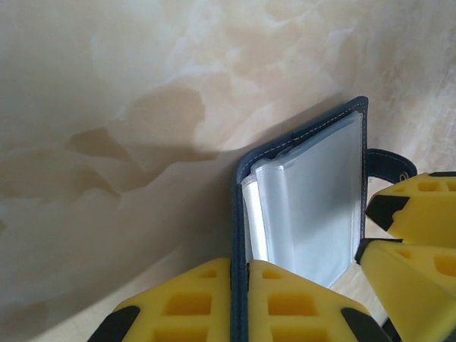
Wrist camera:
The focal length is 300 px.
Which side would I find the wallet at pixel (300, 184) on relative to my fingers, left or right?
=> It's right for the wallet at pixel (300, 184).
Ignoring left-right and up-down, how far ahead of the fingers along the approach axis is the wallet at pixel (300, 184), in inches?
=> 1.7 inches or so.
